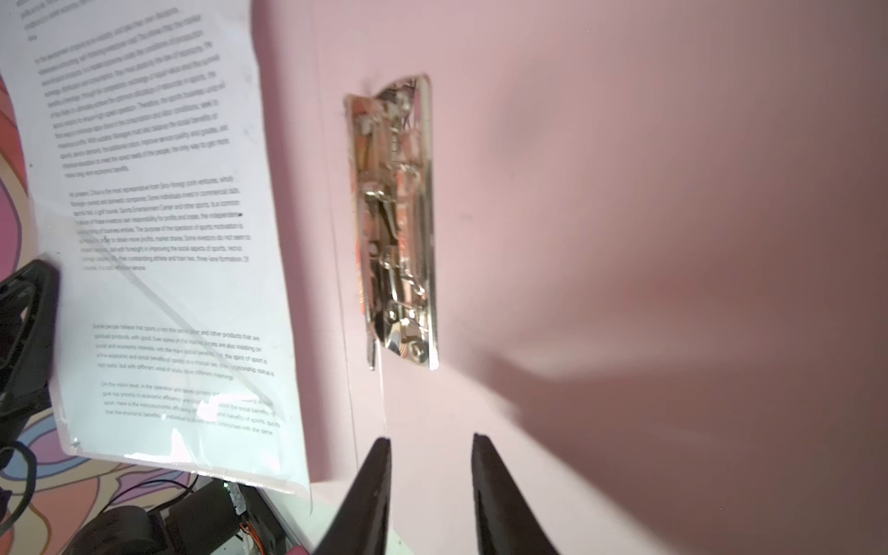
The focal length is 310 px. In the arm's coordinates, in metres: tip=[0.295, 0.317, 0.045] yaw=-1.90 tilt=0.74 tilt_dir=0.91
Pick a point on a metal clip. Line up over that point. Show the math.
Metal clip: pixel (390, 120)
Spot straight below the gripper: (478, 404)
Gap right in the picture ≈ -0.031 m
Gap up in the picture ≈ 0.094 m
Picture right, in the arm's axes = (cos(yaw), sin(yaw)) = (cos(-1.90), sin(-1.90)) = (-0.323, -0.946)
Picture up, in the arm's axes = (-sin(yaw), cos(yaw)) = (0.946, -0.323)
Move = gap right × picture right + gap up × picture up = -0.031 × (-0.323, -0.946) + 0.094 × (0.946, -0.323) = (0.099, -0.001) m
New position = tip + move = (0.295, 0.317) + (0.099, -0.001) = (0.394, 0.316) m
Distance to move = √(0.099² + (-0.001)²) = 0.099 m
Lined up already (within 0.02 m)? 0.099 ≥ 0.02, so no
